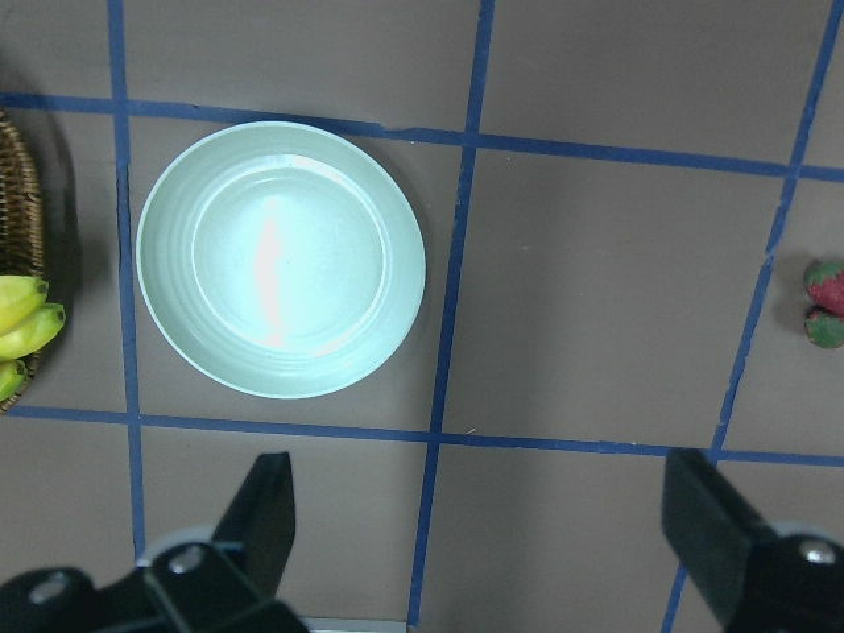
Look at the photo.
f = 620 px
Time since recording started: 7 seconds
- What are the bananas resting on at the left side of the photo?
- The bananas are at the edge of a brown woven basket.
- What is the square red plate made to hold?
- The plate is round and pale green, not square and red, and it is empty.
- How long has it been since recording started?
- It has been 7 seconds since recording started.
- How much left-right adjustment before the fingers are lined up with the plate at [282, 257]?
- Left by 12.6 cm.
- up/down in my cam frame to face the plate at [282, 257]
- Up.
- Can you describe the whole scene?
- A pale, round dish sits on a grey surface marked with a grid of blue lines. Part of a woven basket with yellow-green fruit shows on the left, and some red and green strawberry-like items are at the right edge. Two dark gripper fingers reach in from the bottom.
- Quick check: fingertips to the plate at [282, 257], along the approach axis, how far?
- Approx. 29.5 cm.
